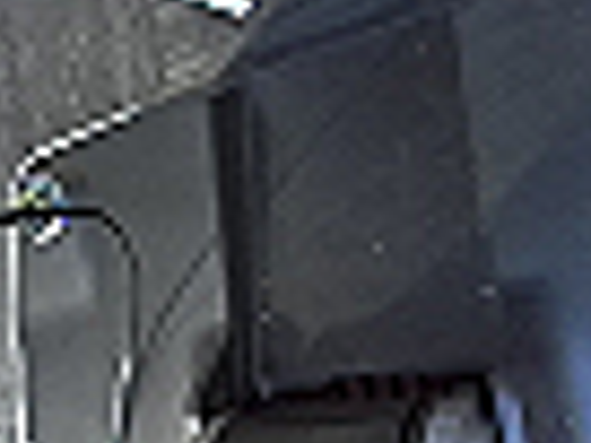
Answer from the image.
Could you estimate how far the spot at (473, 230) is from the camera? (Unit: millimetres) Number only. 495
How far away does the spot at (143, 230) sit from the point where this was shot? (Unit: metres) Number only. 0.597
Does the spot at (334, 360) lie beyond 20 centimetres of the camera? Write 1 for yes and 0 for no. 1
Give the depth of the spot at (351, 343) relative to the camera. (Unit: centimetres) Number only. 52.2
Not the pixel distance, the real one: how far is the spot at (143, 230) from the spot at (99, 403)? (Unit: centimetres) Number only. 14.5
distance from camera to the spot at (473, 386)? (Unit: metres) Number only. 0.432
